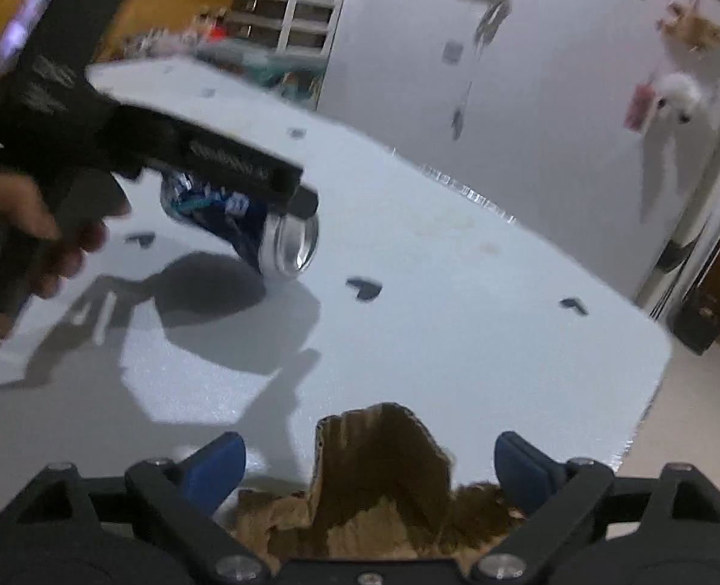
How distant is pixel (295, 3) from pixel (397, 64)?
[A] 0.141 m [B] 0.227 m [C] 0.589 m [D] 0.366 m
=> D
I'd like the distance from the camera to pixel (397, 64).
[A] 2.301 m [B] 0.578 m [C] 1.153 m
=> C
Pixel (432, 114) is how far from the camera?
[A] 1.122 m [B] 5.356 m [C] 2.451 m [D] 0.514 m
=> A
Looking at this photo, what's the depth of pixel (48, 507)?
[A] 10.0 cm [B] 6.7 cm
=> B
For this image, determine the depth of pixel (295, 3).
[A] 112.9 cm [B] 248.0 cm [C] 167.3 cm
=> A
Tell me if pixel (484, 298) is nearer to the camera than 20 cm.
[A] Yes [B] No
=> B
